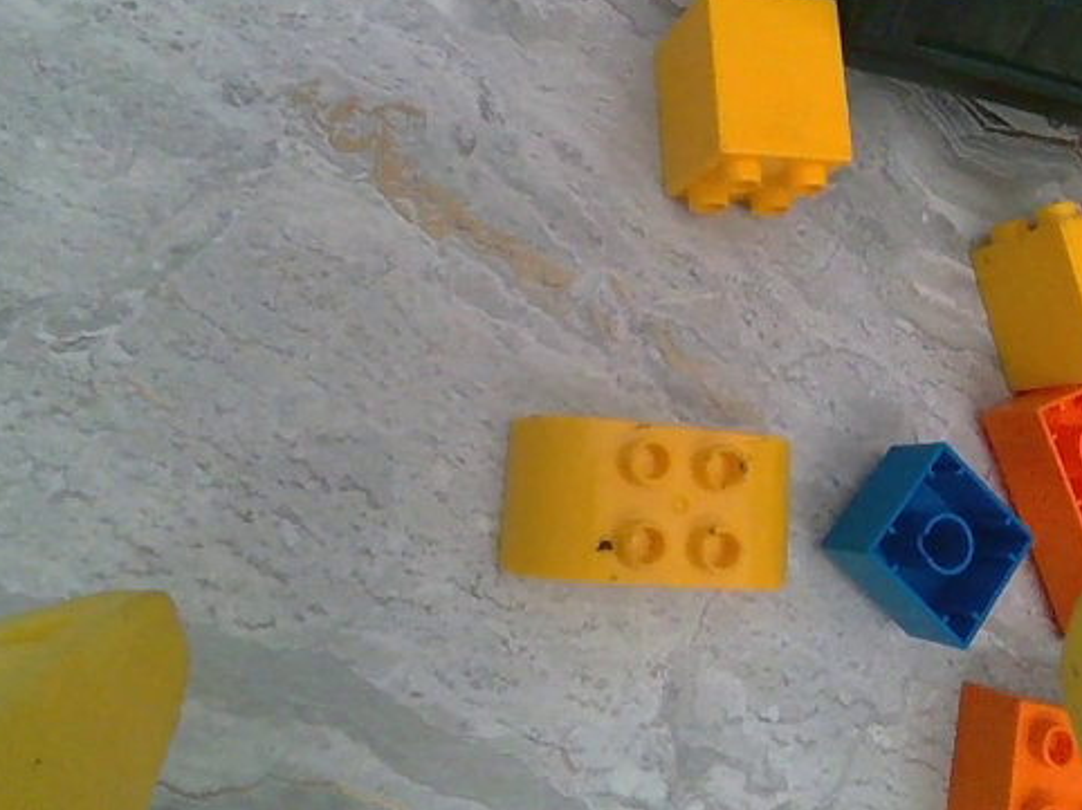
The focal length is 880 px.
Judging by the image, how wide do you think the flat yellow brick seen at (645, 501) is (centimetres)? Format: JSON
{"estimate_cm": 3.1}
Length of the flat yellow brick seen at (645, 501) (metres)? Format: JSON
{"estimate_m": 0.060}
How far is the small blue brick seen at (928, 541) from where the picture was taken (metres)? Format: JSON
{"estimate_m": 0.198}
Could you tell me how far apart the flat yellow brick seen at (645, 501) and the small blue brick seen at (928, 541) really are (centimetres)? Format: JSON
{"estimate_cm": 7.1}
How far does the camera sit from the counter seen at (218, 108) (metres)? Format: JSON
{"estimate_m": 0.181}
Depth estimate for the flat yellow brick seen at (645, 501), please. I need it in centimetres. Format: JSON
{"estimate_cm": 17.4}
